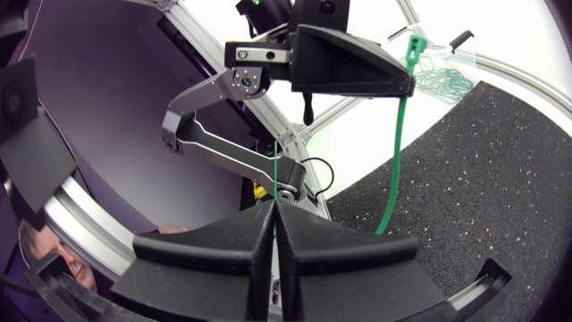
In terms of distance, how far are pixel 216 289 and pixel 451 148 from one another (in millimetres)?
481

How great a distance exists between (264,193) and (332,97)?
436 millimetres

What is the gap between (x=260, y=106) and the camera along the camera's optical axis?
27.79 inches

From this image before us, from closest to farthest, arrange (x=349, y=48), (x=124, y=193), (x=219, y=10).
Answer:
(x=349, y=48), (x=219, y=10), (x=124, y=193)

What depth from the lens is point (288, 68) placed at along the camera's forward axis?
0.464 ft

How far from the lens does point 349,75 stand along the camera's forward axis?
4.25 inches

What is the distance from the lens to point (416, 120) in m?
0.461

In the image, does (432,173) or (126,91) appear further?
(126,91)

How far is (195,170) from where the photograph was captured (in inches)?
70.23

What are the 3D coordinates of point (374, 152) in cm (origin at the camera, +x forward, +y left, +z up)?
(49.9, -25.6, -0.4)

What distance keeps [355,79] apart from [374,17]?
751mm

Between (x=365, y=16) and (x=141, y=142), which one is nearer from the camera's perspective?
(x=365, y=16)

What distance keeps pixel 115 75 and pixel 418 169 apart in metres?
2.237

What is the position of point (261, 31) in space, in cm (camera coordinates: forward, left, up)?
(20.4, 1.9, 13.6)

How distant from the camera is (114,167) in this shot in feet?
3.353

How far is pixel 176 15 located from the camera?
519 mm

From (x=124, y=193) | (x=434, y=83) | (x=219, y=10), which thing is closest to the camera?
(x=434, y=83)

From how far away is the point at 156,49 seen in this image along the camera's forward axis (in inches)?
87.51

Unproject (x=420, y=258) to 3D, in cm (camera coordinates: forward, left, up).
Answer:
(23.5, -23.2, -17.4)

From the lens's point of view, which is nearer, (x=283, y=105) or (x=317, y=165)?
(x=317, y=165)

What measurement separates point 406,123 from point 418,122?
0.039 m

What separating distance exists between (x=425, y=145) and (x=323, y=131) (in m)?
0.408

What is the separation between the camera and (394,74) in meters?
0.077
